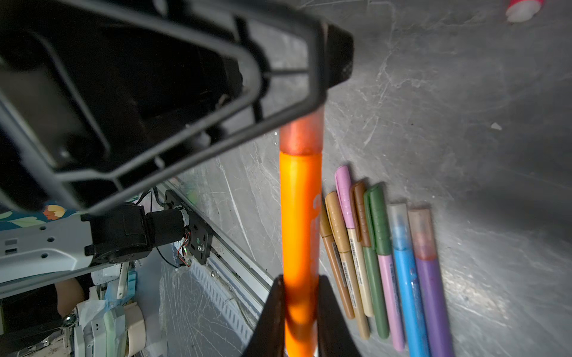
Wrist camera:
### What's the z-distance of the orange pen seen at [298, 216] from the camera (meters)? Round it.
0.07 m

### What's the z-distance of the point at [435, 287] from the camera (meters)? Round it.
0.16 m

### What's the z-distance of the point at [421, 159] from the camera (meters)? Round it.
0.17 m

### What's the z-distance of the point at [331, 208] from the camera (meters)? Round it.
0.21 m

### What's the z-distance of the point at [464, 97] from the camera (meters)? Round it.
0.15 m

